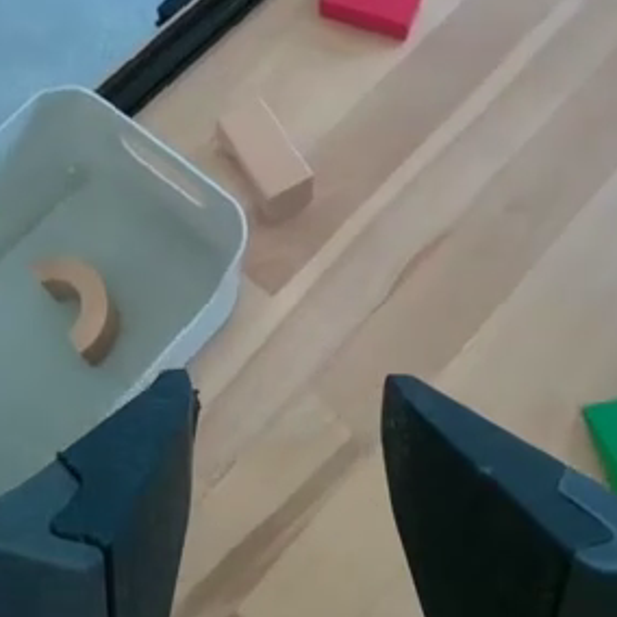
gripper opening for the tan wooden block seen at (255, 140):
3.1 cm
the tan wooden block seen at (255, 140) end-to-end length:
6.9 cm
